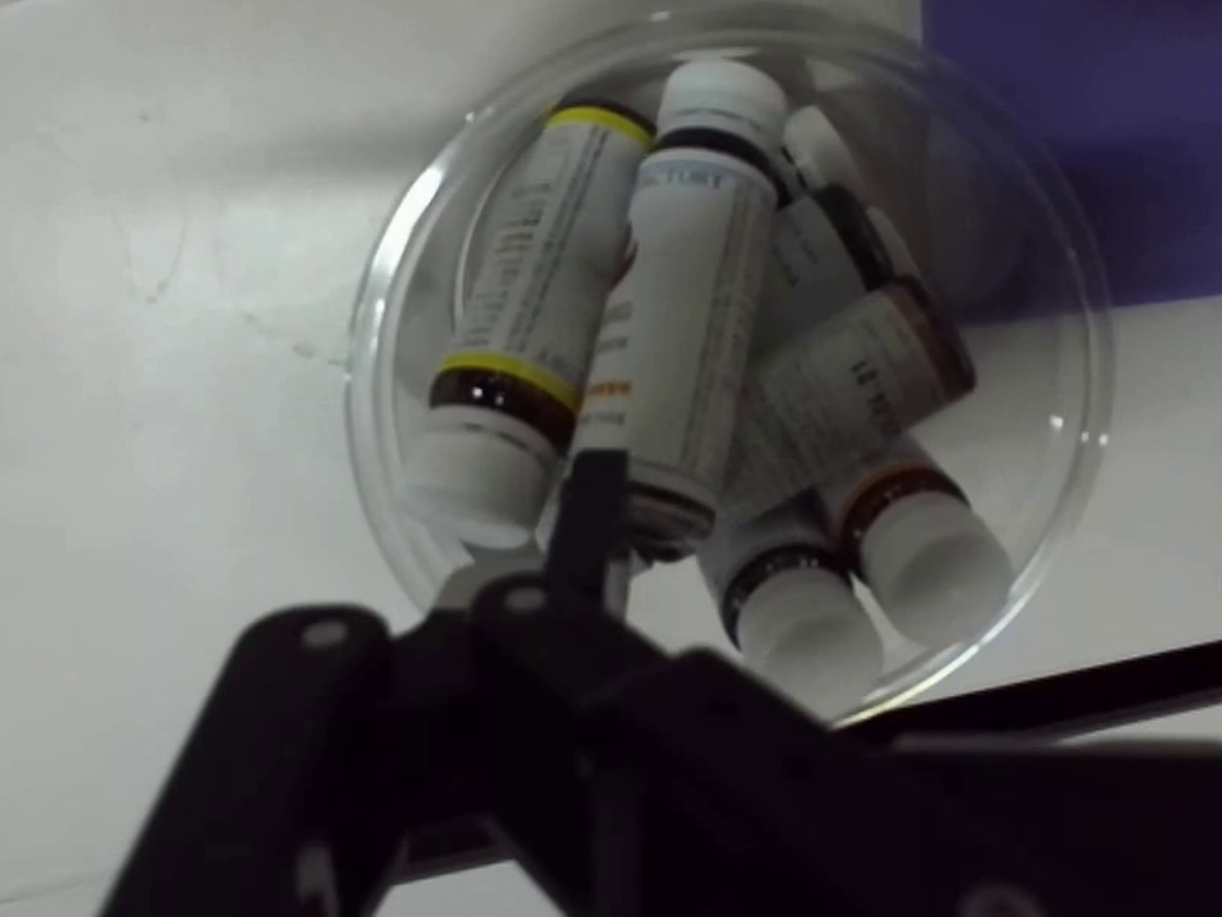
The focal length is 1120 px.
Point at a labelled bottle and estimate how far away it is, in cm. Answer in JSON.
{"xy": [506, 393], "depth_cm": 17.1}
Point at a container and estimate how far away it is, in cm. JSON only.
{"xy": [1017, 439], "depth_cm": 26.3}
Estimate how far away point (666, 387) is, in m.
0.168
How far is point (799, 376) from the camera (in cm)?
18.8
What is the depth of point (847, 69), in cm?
23.3
